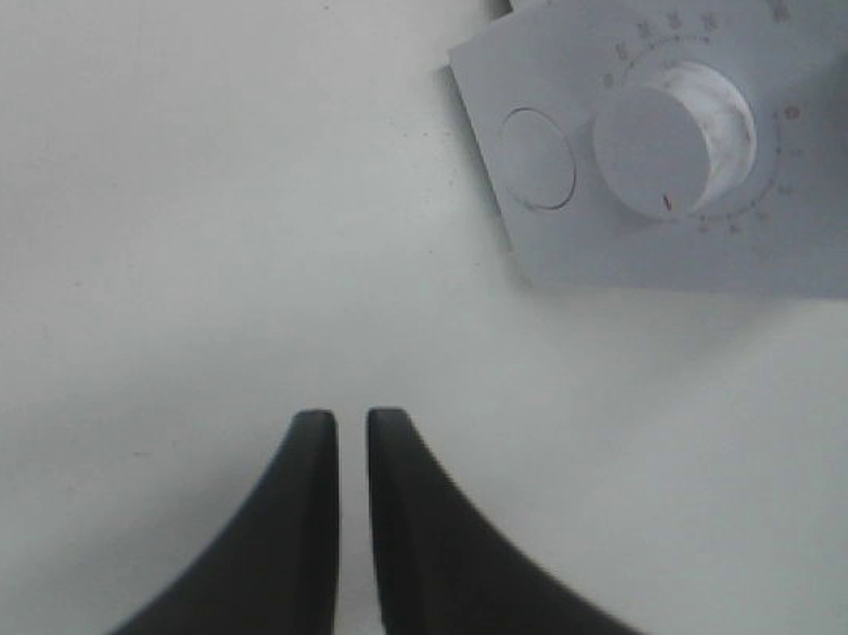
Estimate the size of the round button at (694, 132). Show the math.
True span ≈ 3.8 cm
Endpoints: (604, 178), (748, 106)
Span in the image = √((748 − 604)² + (178 − 106)²) = 161 px
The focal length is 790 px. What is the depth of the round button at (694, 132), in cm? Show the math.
Distance from the camera = focal length × true span / span in the image = 790 × 3.8 / 161 = 18.6 cm
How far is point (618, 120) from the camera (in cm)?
19.8
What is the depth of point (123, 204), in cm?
24.1
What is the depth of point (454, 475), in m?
0.301
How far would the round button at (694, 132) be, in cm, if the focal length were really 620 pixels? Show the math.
Distance from the camera = focal length × true span / span in the image = 620 × 3.8 / 161 = 14.6 cm
